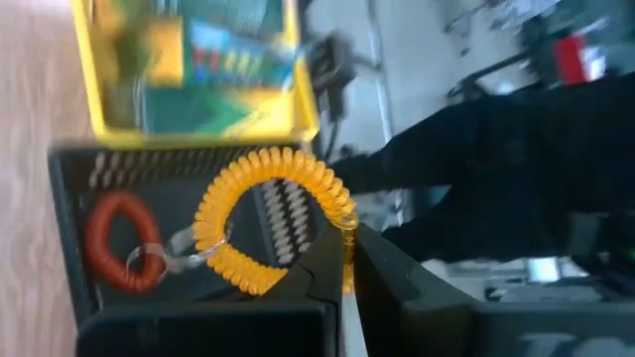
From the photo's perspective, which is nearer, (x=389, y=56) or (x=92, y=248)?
(x=92, y=248)

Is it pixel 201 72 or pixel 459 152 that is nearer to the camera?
pixel 201 72

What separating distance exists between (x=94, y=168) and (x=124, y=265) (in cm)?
6.6

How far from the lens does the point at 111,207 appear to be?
0.198m

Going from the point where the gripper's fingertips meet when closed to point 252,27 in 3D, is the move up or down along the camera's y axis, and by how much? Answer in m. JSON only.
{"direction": "up", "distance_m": 0.098}

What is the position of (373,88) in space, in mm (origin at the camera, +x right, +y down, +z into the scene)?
(339, -585, 2022)

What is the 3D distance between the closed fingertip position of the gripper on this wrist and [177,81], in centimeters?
11.6

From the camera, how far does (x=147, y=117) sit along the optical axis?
0.158 metres

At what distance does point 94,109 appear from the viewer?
6.04 inches

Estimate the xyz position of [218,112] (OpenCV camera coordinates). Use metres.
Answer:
(-0.057, -0.039, 0.180)

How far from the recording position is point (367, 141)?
72.95 inches

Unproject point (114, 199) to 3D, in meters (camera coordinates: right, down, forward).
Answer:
(-0.128, 0.011, 0.199)

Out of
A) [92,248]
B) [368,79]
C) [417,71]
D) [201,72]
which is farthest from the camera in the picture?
[417,71]

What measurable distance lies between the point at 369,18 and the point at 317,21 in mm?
557

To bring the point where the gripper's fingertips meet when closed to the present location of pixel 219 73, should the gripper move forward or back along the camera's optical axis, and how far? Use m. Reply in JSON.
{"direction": "forward", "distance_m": 0.055}

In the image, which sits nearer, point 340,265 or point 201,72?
point 340,265

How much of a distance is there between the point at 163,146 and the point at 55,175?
0.050m

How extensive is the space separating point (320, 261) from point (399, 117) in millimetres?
2206

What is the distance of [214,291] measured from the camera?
235 mm

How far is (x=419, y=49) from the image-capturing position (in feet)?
8.632

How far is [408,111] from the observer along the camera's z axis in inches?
89.07

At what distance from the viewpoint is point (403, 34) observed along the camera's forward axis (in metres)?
2.482

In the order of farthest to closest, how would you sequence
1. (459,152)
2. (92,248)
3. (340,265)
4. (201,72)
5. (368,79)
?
(368,79)
(459,152)
(92,248)
(201,72)
(340,265)

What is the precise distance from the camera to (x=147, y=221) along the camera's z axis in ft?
0.690

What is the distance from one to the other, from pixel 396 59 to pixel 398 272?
97.24 inches

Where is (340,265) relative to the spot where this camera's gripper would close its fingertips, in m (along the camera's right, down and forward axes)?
(-0.005, 0.000, -0.035)

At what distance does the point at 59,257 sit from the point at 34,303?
0.025 meters
